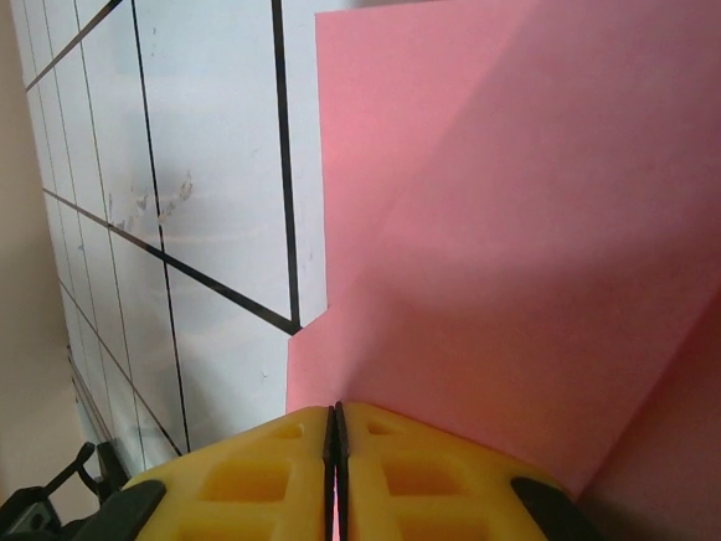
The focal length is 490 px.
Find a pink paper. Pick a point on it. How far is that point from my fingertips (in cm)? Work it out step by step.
Where the fingertips would meet: pixel (338, 429), depth ≈ 9.3 cm
Pink paper: pixel (544, 268), depth ≈ 6.0 cm
Forward = object depth - fingertip depth = 6.0 - 9.3 = -3.3 cm
Right of the fingertips ≈ 2.5 cm
Down from the fingertips ≈ -3.2 cm
Distance = sqrt(forward^2 + right^2 + down^2) = sqrt((-3.3)^2 + 2.5^2 + (-3.2)^2) = 5.2 cm
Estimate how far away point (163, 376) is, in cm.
23.2
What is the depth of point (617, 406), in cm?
5.6
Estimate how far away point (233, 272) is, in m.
0.142
